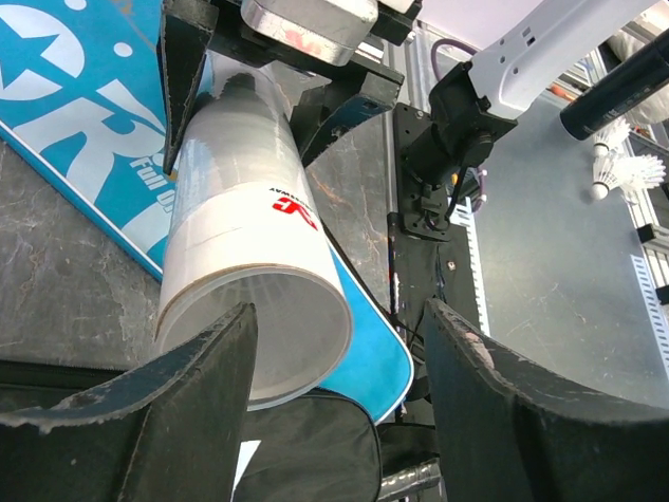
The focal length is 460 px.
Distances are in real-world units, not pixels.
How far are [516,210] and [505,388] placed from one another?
62.2 cm

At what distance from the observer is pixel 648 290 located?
0.72 metres

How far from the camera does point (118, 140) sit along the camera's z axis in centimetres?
39.9

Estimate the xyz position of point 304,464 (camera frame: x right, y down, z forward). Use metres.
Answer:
(-0.022, 0.156, 0.333)

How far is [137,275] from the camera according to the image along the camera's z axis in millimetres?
381

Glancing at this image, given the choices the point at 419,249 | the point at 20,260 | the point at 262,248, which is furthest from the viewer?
the point at 419,249

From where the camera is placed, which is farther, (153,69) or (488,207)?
(488,207)

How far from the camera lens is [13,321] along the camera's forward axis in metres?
0.33

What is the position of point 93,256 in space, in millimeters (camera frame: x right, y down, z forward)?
(-195, 4, 372)

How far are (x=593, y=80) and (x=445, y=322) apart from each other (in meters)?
1.06

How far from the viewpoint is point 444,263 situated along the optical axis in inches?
21.21

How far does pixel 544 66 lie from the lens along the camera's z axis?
0.41 metres

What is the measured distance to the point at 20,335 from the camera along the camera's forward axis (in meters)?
0.33

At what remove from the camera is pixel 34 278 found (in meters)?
0.35

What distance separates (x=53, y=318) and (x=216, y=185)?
24.5cm

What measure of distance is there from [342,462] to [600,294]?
50.5 centimetres

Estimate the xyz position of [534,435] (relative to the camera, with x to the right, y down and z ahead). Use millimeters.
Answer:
(27, 25, 60)

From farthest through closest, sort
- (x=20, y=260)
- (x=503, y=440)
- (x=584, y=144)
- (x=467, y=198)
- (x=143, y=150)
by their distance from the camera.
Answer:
1. (x=584, y=144)
2. (x=467, y=198)
3. (x=143, y=150)
4. (x=20, y=260)
5. (x=503, y=440)

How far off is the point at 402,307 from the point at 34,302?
331mm

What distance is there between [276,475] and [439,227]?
32.9 centimetres

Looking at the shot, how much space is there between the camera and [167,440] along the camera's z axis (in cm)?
7.3

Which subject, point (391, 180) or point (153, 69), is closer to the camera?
point (153, 69)

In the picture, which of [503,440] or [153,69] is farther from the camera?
[153,69]
